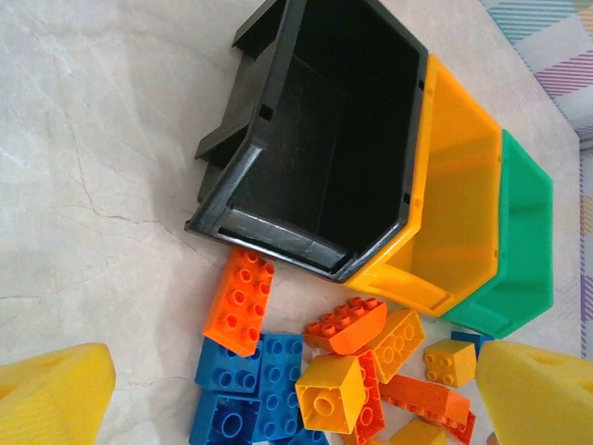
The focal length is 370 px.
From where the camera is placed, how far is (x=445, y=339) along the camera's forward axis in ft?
1.23

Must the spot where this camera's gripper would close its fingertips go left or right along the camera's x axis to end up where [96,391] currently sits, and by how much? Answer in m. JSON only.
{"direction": "left", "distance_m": 0.047}

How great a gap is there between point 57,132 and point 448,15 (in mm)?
478

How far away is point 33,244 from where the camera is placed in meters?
0.18

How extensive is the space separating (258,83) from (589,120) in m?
0.83

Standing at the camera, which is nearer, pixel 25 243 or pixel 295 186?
pixel 25 243

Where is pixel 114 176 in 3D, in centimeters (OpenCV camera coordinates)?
(-10.0, -2.7, 20.4)

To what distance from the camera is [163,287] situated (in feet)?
0.70

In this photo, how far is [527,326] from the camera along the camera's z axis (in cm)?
50.2

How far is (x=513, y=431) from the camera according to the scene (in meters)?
0.08

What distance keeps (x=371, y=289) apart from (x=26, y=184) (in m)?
0.22

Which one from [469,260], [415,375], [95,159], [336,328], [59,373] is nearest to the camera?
[59,373]

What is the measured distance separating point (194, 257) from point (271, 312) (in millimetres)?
69

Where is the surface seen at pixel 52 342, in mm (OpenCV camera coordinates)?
(-118, 59, 179)

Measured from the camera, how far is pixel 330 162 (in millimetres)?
303

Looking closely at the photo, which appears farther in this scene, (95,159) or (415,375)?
(415,375)

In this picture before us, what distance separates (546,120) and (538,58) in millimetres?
106

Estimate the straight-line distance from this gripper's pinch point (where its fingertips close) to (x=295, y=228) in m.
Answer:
0.13

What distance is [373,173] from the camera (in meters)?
0.26

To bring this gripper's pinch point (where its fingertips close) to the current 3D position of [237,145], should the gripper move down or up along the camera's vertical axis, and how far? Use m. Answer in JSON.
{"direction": "up", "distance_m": 0.078}

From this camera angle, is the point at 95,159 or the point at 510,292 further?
the point at 510,292

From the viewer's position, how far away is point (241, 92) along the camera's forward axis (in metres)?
0.23

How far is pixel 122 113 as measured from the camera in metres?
0.21

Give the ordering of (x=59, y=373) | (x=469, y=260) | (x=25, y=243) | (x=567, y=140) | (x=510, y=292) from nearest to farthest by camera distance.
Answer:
(x=59, y=373)
(x=25, y=243)
(x=469, y=260)
(x=510, y=292)
(x=567, y=140)

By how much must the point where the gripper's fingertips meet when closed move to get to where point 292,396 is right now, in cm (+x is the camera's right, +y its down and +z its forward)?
(0.0, 7.7, 14.2)

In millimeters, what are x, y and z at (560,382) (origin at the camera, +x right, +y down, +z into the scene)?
(50, 30, 67)

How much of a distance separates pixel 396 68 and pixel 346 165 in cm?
8.4
